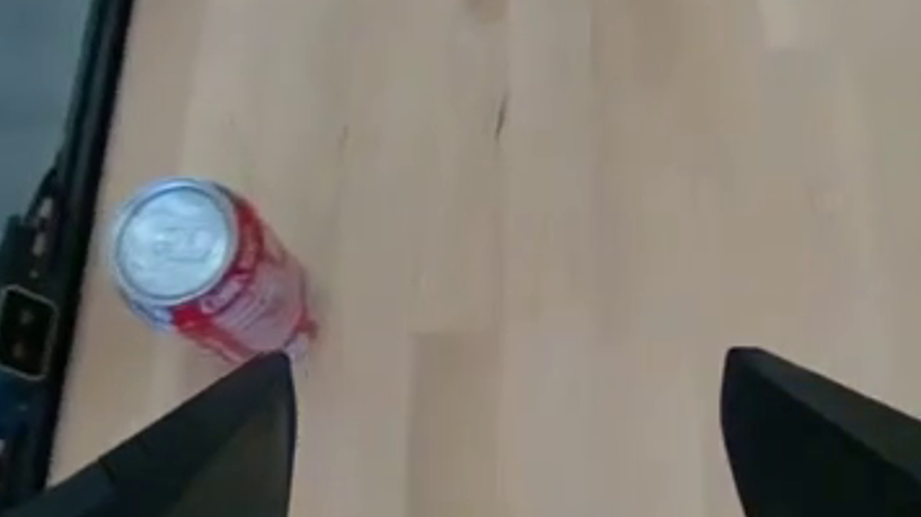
Operator: Edge to edge, how wide is the red Coca-Cola can located at (208, 275), in inches? Format: JSON
Robot: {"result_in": 2.4}
